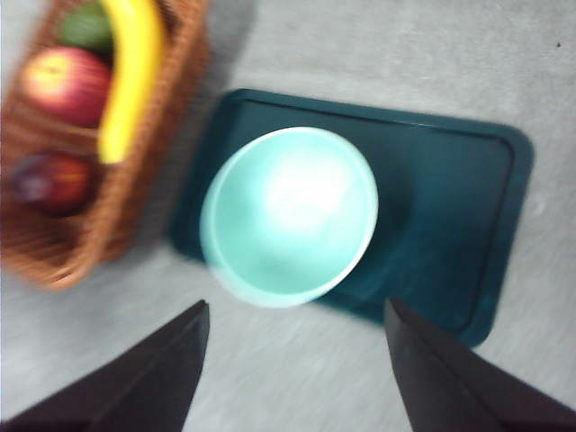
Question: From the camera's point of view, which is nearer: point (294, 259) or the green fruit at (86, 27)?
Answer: point (294, 259)

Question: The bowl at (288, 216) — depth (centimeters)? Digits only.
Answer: 33.2

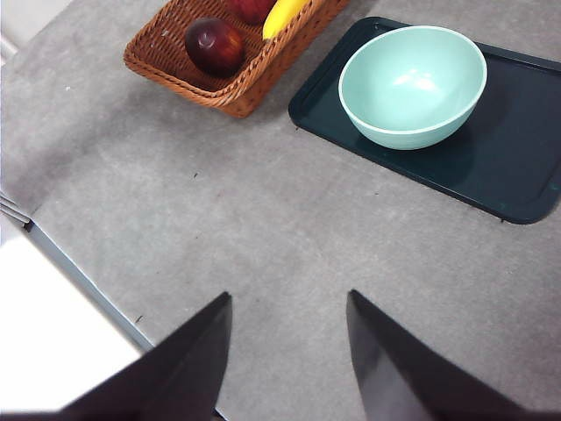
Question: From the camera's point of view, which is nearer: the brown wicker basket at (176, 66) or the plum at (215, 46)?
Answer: plum

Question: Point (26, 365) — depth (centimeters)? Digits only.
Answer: 38.2

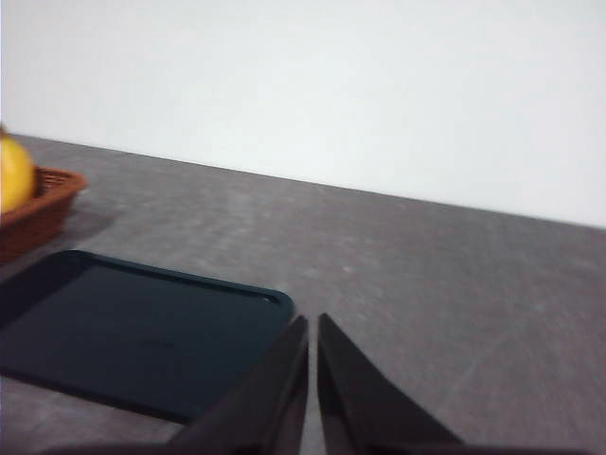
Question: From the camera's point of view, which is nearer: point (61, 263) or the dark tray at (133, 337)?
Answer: dark tray at (133, 337)

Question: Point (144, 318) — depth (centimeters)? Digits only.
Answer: 38.3

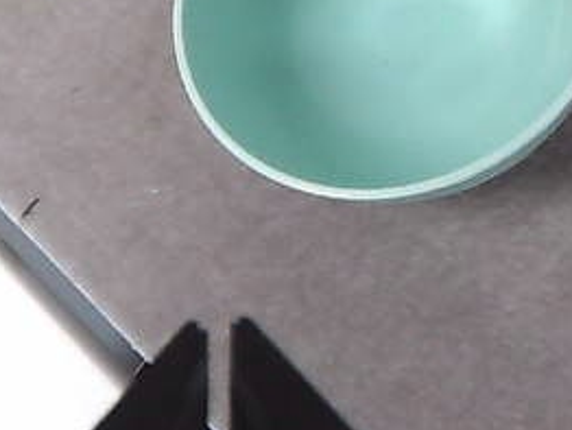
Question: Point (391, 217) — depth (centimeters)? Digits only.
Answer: 30.2

